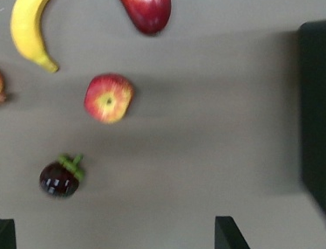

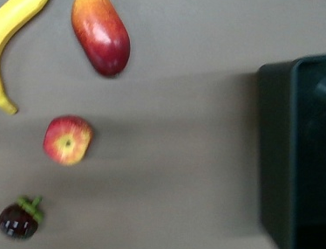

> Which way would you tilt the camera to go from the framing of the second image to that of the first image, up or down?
Down
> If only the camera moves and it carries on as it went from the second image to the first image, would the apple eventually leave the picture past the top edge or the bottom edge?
The top edge
